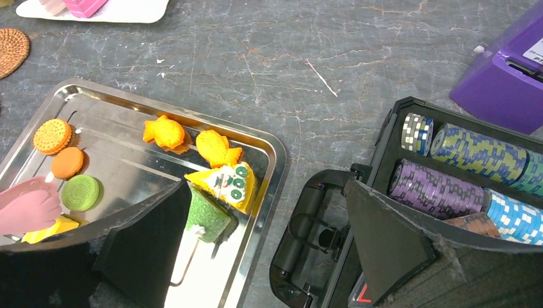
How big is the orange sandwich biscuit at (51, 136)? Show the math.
Physical size ≈ 4.8 cm
Edge pixels: (38, 150), (66, 122)
Size in pixels = sqrt((66 - 38)^2 + (150 - 122)^2) = 40 px
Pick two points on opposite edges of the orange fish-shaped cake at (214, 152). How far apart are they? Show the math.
Physical size ≈ 3.5 cm
Edge pixels: (208, 161), (225, 137)
Size in pixels = sqrt((225 - 208)^2 + (161 - 137)^2) = 29 px
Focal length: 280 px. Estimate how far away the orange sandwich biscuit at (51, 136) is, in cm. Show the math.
Distance = focal length * physical size / size in pixels = 280 * 4.8 / 40 = 33.6 cm
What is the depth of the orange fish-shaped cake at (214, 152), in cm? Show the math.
Distance = focal length * physical size / size in pixels = 280 * 3.5 / 29 = 33.8 cm
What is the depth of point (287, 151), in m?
0.332
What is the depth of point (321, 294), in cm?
23.6
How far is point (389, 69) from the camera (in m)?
0.356
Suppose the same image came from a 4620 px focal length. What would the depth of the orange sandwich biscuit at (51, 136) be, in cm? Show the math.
Distance = focal length * physical size / size in pixels = 4620 * 4.8 / 40 = 554.4 cm
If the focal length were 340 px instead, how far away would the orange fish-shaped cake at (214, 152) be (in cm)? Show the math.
Distance = focal length * physical size / size in pixels = 340 * 3.5 / 29 = 41.0 cm
